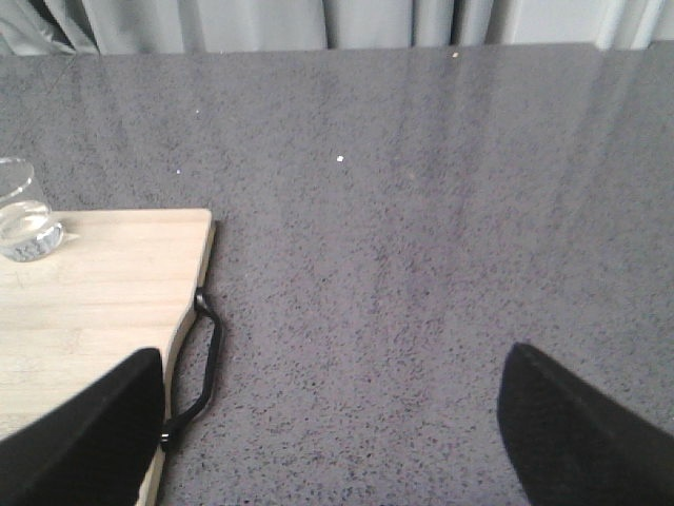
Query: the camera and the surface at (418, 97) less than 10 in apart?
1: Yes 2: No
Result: 2
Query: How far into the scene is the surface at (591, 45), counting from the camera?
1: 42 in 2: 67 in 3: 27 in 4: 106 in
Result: 3
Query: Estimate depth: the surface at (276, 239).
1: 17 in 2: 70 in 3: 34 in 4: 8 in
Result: 1
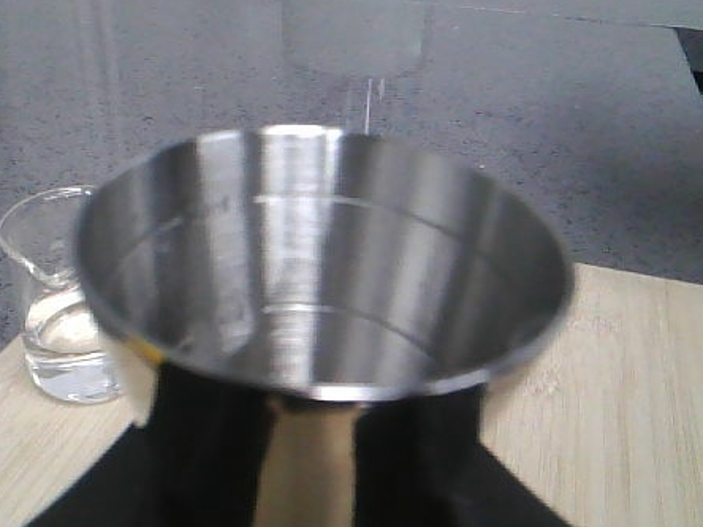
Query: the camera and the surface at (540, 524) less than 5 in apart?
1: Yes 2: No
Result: 1
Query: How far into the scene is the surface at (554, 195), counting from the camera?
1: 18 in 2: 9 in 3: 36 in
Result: 1
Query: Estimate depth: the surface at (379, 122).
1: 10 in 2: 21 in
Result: 2
